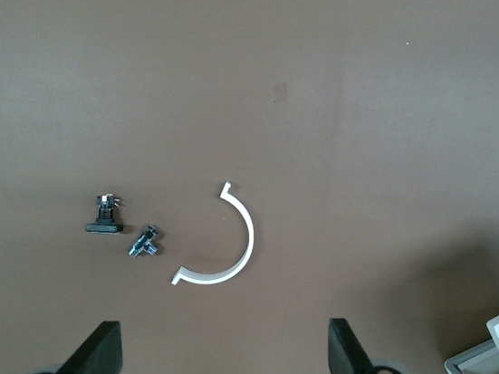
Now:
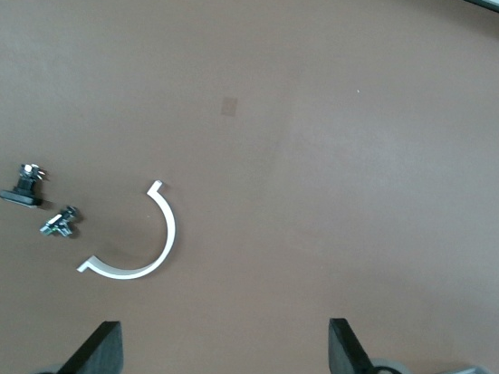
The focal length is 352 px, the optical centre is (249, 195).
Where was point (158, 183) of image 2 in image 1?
[228, 184]
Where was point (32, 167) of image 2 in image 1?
[107, 196]
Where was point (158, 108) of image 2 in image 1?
[211, 111]
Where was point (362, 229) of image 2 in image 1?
[439, 183]
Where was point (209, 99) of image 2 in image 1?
[258, 89]
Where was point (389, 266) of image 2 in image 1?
[475, 214]
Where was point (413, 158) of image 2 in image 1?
[479, 99]
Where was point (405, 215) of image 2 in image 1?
[481, 159]
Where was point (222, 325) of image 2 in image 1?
[317, 306]
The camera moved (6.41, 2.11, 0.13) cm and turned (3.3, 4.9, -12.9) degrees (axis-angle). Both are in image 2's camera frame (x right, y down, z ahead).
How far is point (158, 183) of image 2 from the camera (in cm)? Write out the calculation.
Match in image 1: (228, 184)
Lens distortion: small
Without the rotation = (228, 184) rotated by (-3.3, -4.9, 12.9) degrees = (199, 196)
Shift in x = 199 - 158 = 41 px
Pixels from centre = 199 - 249 = -50 px
Depth = (focal length * move right - pixels from centre * move ahead) / shift = (352 * 6.41 - (-50) * 0.13) / 41 = (2256.32 - (-6.5)) / 41 = 2262.82 / 41 = 55.2 cm
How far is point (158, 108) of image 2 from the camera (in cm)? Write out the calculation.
Match in image 1: (211, 111)
Lens distortion: small
Without the rotation = (211, 111) rotated by (-3.3, -4.9, 12.9) degrees = (199, 122)
Shift in x = 199 - 158 = 41 px
Pixels from centre = 199 - 249 = -50 px
Depth = (focal length * move right - pixels from centre * move ahead) / shift = (352 * 6.41 - (-50) * 0.13) / 41 = (2256.32 - (-6.5)) / 41 = 2262.82 / 41 = 55.2 cm
